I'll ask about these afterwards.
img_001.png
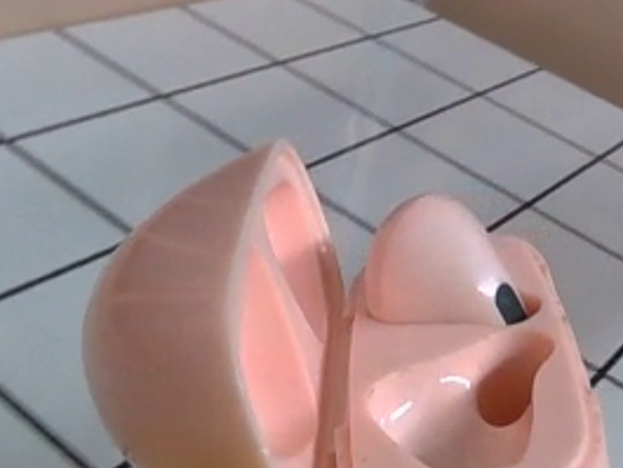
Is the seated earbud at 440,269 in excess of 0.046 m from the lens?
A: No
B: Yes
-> B: Yes
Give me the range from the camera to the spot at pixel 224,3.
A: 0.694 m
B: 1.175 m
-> A: 0.694 m
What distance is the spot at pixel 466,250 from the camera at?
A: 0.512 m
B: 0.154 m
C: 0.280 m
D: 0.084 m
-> D: 0.084 m
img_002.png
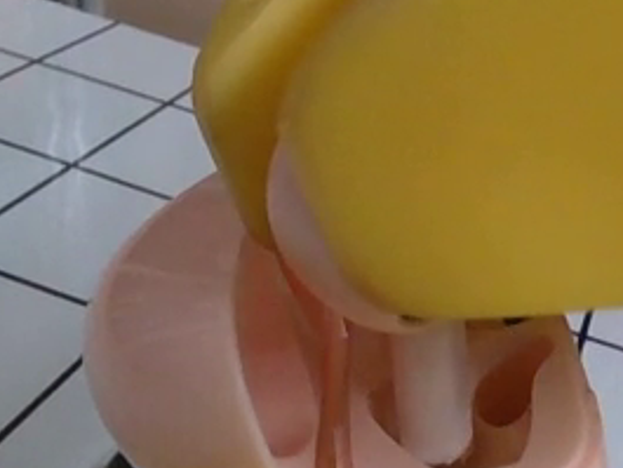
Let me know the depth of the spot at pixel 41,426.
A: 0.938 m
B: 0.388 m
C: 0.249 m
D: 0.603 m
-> B: 0.388 m
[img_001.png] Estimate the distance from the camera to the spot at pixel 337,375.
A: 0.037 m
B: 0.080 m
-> B: 0.080 m
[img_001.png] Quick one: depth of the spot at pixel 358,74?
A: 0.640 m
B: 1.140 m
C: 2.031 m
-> A: 0.640 m
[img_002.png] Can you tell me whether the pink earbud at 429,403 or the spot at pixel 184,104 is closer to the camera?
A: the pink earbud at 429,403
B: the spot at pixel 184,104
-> A: the pink earbud at 429,403
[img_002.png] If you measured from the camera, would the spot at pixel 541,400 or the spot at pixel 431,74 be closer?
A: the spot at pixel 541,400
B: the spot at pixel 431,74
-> B: the spot at pixel 431,74
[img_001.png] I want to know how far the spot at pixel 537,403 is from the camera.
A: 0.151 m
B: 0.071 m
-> B: 0.071 m
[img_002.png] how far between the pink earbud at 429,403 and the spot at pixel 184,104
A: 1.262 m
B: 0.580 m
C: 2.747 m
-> B: 0.580 m
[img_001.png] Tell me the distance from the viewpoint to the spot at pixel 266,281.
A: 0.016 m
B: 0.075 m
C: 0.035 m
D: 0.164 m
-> B: 0.075 m
